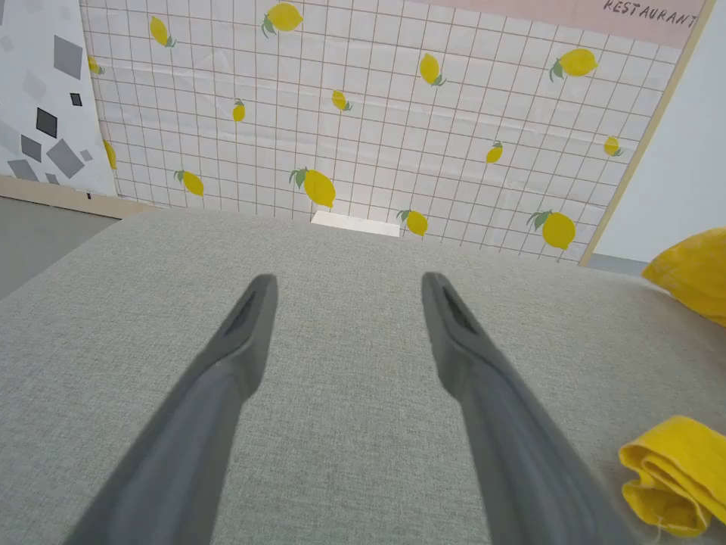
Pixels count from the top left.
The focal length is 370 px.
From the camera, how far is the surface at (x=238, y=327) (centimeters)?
8.5 centimetres.
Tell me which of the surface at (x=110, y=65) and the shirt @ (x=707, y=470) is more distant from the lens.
The surface at (x=110, y=65) is more distant.
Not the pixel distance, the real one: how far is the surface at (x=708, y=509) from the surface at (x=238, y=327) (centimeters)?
Somewhere around 23.3 centimetres.
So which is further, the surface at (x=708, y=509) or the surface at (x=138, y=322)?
The more distant is the surface at (x=138, y=322).
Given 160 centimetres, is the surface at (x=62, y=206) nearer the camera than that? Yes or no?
yes
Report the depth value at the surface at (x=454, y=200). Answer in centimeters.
Close to 88.3 centimetres.
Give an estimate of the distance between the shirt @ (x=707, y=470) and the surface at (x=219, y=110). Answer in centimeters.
Somewhere around 92.7 centimetres.
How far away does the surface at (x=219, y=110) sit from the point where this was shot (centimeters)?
Maybe 81.0 centimetres.
